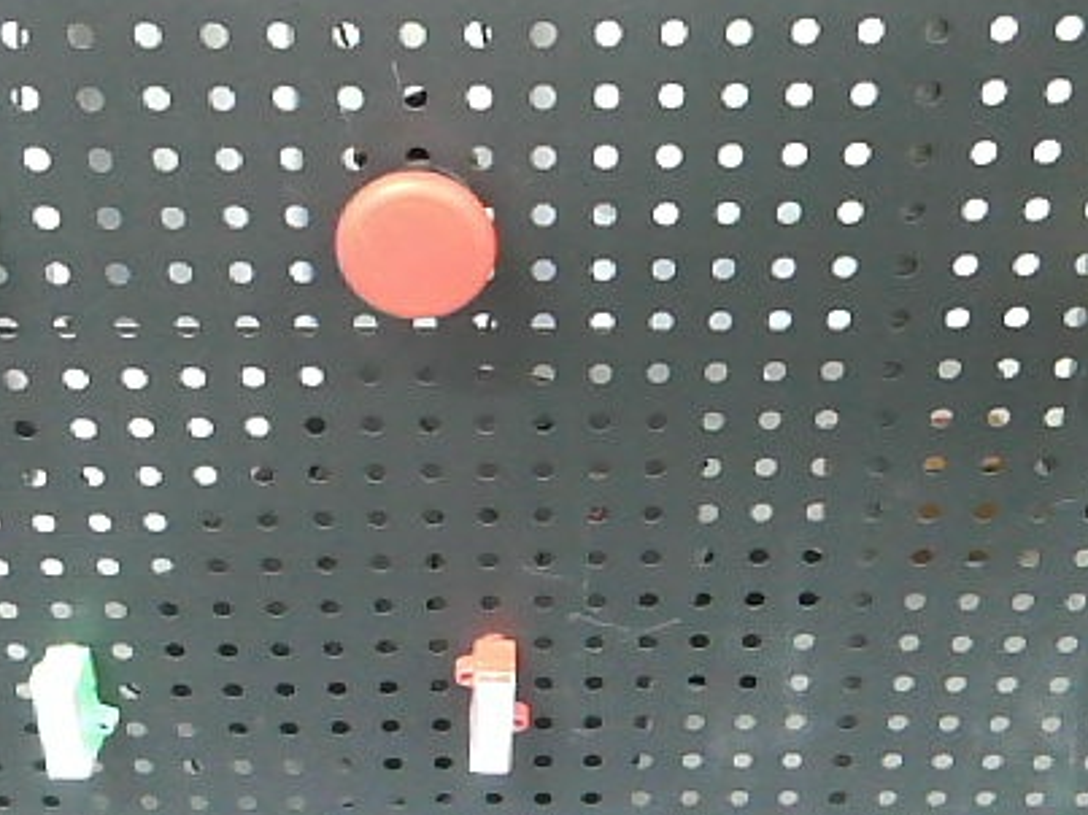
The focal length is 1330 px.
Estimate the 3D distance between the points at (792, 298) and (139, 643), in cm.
22.1
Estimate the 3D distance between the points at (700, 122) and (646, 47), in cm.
2.3
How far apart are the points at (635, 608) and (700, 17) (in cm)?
17.8
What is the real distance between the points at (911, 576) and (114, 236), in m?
0.25
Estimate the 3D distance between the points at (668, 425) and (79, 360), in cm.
16.1
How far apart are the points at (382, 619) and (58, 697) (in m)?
0.10
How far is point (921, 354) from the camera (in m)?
0.36
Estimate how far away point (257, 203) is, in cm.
33.8
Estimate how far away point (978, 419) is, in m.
0.37
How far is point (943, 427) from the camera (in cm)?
37.1
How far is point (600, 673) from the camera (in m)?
0.41
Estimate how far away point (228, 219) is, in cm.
33.9
